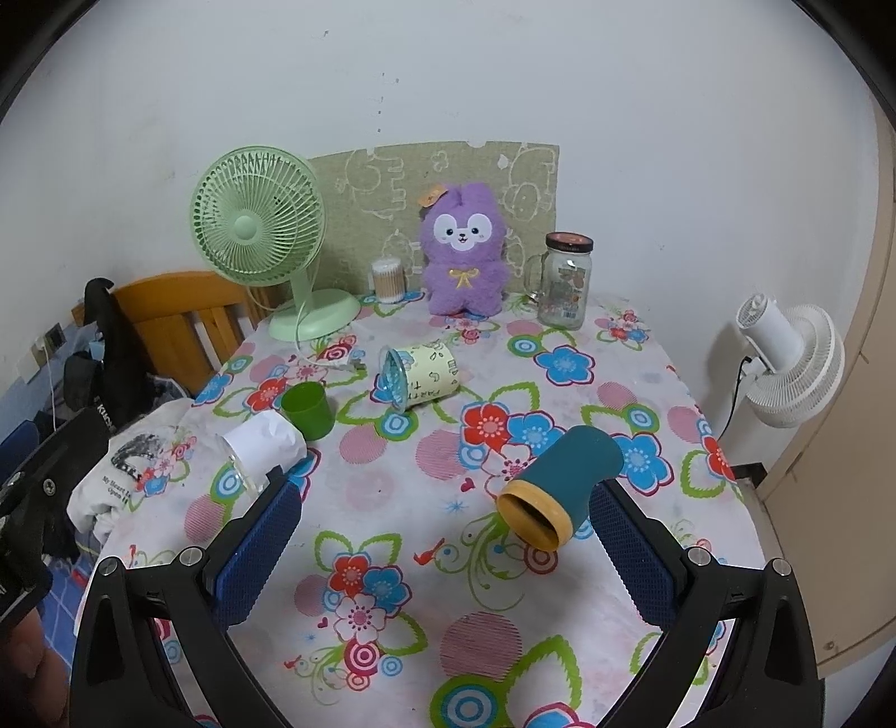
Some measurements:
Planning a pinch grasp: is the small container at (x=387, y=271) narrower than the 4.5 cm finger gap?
No
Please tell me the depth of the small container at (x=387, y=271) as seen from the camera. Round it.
58 cm
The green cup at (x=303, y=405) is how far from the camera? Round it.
37 cm
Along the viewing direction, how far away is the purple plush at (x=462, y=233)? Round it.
50 cm
